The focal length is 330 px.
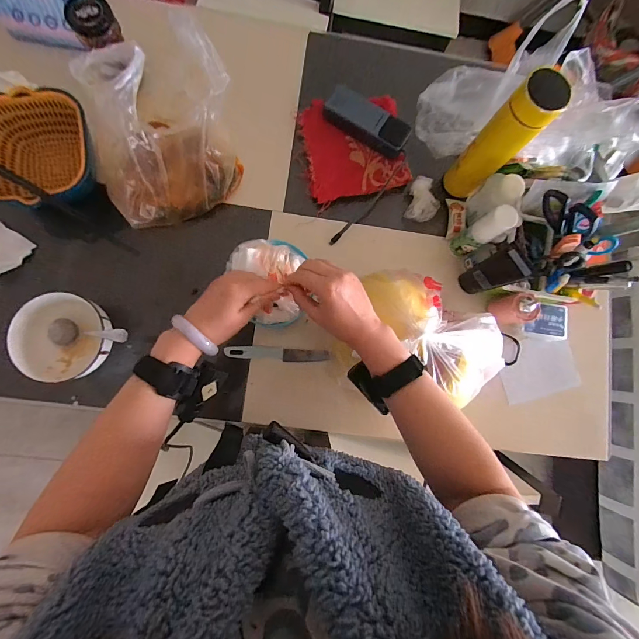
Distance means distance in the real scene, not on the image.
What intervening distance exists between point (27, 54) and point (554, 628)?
121.6cm

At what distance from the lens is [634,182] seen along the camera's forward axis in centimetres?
48.7

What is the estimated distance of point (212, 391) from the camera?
1.273ft

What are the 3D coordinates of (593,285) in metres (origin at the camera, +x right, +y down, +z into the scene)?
(0.431, -0.054, 0.514)

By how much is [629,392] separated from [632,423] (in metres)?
0.095

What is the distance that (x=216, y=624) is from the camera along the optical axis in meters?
0.159

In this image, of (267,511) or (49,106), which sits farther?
(49,106)

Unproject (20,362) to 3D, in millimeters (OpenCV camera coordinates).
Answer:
(-426, 61, 467)

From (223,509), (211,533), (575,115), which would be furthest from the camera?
(575,115)

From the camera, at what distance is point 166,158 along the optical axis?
0.494 metres

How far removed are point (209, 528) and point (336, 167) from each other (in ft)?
1.883

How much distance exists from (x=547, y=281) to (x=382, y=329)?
1.134 ft

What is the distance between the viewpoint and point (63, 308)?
0.495 m

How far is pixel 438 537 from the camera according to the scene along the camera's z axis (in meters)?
0.212

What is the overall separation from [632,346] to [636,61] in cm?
97.2

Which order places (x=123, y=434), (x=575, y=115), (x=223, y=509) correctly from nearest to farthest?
(x=223, y=509)
(x=123, y=434)
(x=575, y=115)

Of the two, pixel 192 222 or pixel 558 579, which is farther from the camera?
pixel 192 222

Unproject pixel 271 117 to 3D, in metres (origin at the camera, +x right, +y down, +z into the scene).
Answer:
(-0.086, -0.361, 0.586)

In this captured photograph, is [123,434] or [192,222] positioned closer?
[123,434]

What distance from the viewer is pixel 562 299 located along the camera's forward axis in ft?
1.796

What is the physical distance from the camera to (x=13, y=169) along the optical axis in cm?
54.6

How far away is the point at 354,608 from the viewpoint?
159 mm

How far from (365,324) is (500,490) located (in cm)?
20.5
